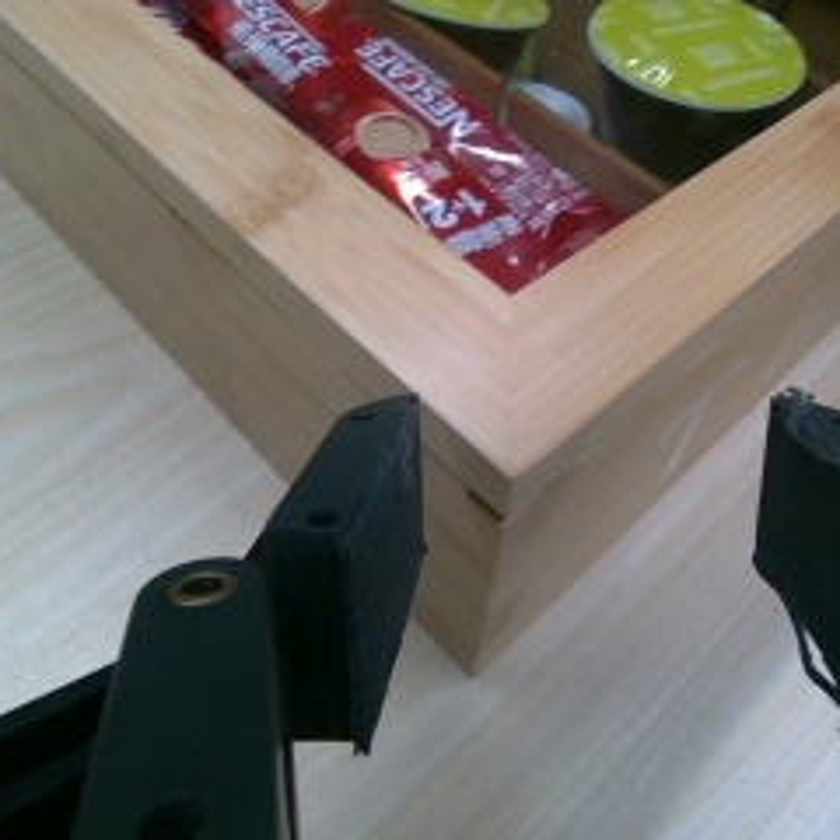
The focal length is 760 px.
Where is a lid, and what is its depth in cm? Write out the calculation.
Position in the image: (705, 54)
Endpoints: (600, 56), (803, 56)
Span in pixels = 803 − 600 = 203 px
Real span ≈ 5.1 cm
Distance from the camera = focal length × real span / span in pixels = 760 × 5.1 / 203 = 19.1 cm
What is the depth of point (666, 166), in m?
0.183
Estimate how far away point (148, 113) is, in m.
0.137
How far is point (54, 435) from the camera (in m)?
0.193
